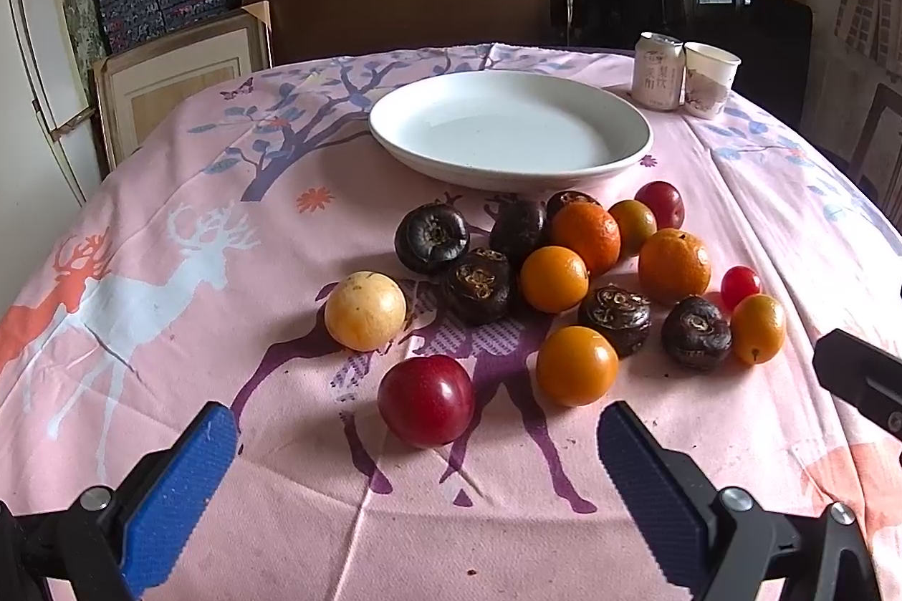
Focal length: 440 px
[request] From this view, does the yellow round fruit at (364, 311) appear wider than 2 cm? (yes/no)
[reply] yes
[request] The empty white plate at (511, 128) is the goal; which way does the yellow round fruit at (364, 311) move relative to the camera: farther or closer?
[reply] farther
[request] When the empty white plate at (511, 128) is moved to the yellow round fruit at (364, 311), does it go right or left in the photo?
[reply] left
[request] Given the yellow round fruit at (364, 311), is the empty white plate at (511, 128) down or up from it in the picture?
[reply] up
